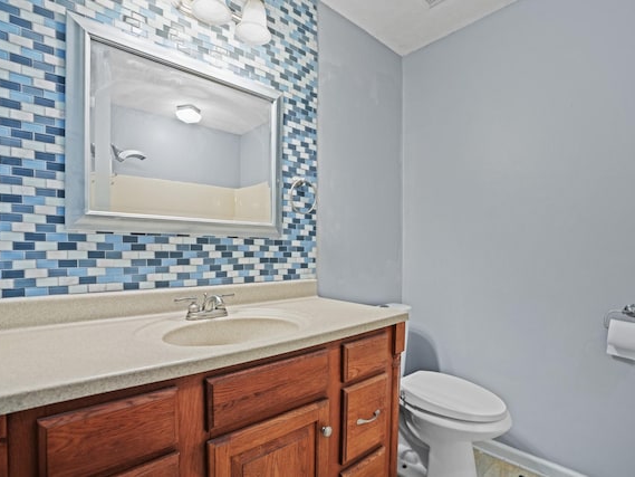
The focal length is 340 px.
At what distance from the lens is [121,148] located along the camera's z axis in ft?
3.63

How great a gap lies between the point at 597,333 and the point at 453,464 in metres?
0.83

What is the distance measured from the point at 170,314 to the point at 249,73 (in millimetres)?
1009

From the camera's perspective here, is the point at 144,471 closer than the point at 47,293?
Yes

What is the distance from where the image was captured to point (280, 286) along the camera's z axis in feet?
4.86

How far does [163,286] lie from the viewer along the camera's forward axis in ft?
3.88

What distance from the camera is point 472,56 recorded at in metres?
1.84

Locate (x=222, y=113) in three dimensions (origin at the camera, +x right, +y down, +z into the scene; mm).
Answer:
(-376, -497, 1349)

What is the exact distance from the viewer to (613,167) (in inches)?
55.1

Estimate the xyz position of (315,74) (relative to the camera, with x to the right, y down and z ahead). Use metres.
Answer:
(-0.01, -0.81, 1.67)

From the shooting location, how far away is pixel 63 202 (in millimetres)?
1007

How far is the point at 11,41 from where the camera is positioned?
0.93m

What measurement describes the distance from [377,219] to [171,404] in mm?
1523

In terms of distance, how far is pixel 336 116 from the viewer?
1.77 metres

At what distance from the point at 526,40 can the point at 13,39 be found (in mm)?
2032

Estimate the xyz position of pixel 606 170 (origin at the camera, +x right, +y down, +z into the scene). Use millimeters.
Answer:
(1228, -289, 1416)

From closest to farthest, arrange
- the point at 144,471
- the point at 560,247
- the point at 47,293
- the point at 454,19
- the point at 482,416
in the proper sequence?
the point at 144,471 < the point at 47,293 < the point at 482,416 < the point at 560,247 < the point at 454,19

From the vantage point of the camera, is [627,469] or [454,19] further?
[454,19]

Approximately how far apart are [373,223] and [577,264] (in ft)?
3.21

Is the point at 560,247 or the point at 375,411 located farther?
the point at 560,247

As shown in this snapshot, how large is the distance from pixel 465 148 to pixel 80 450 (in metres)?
1.97

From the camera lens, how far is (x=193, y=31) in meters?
1.26

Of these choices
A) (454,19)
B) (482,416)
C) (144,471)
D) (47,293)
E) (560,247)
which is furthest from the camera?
(454,19)
